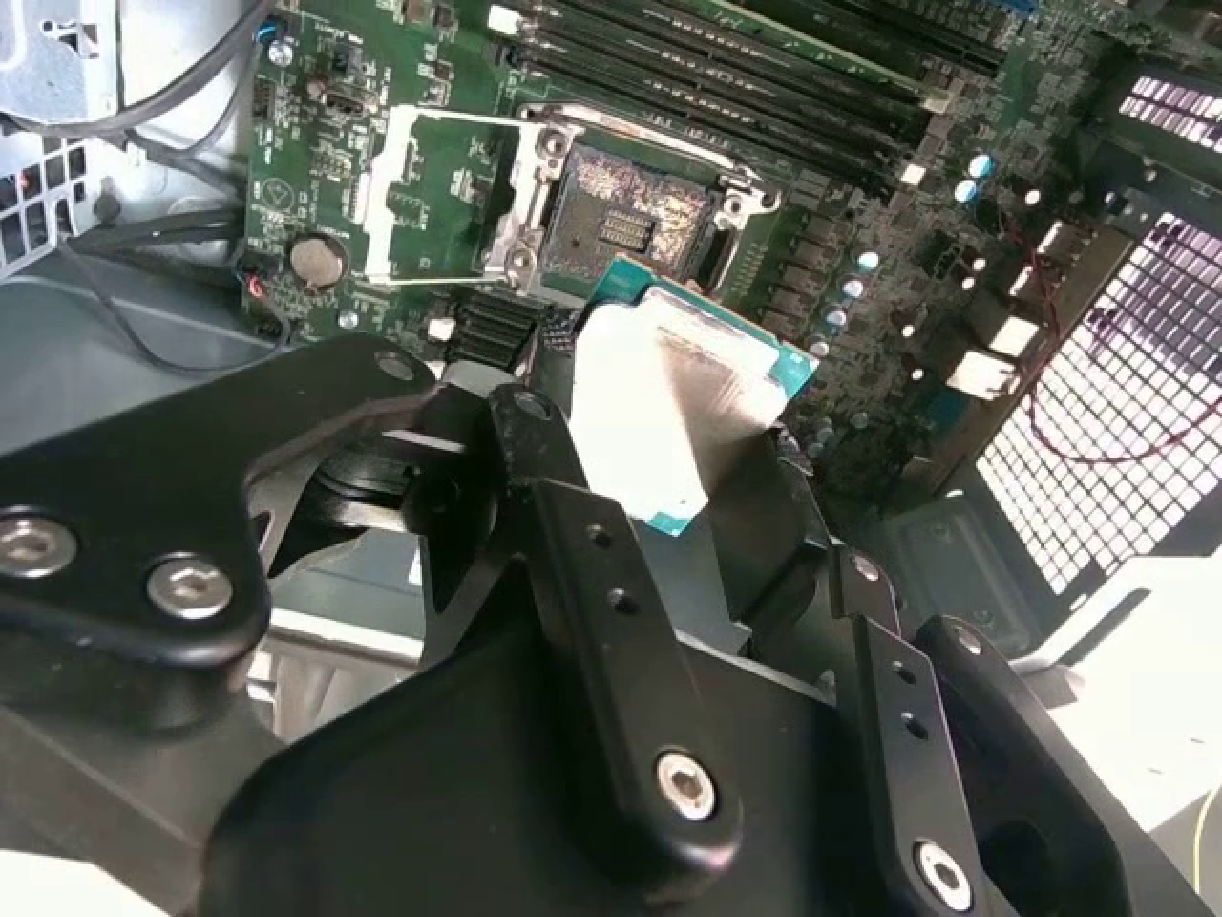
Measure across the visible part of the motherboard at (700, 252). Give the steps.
Real span ≈ 32.2 cm
Edges: (247, 252), (1079, 252)
Span in pixels = 1079 - 247 = 832 px
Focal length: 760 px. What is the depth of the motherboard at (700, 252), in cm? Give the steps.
Depth = focal length · real span / span in pixels = 760 · 32.2 / 832 = 29.4 cm
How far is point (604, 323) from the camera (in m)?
0.137
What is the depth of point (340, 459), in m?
0.100
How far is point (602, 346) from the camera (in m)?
0.138
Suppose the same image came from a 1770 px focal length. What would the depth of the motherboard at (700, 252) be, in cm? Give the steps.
Depth = focal length · real span / span in pixels = 1770 · 32.2 / 832 = 68.5 cm
